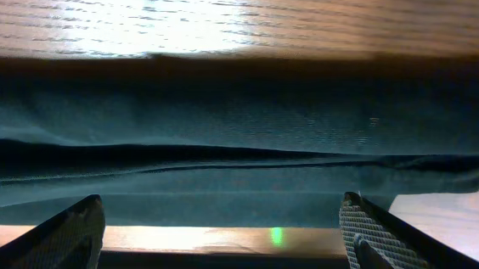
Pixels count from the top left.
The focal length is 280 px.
In the gripper's own frame, what's the up/down move from the current aim to the black fabric near (x=222, y=133) in centimeters? Leave out the unit. Use signs: + is up.
1.6

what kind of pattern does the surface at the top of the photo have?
a speckled wood grain

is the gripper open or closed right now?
the gripper is open, with its two fingers spread well apart.

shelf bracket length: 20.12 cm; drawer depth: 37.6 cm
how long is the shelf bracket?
20.12 cm

What depth would a depth sensor at the camera report for the black fabric near (x=222, y=133) in centimeters? Leave out the unit.
11.5

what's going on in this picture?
a robot gripper is over a dark piece of folded fabric lying on a wood-grain surface.

